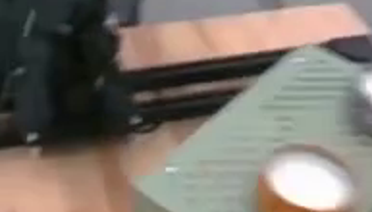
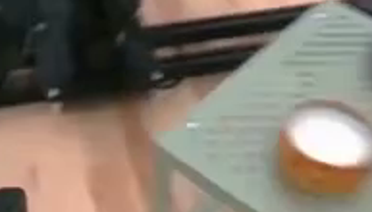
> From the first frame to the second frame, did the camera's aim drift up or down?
down
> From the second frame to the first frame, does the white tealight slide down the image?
yes
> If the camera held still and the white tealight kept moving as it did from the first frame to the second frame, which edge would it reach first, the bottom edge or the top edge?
the top edge
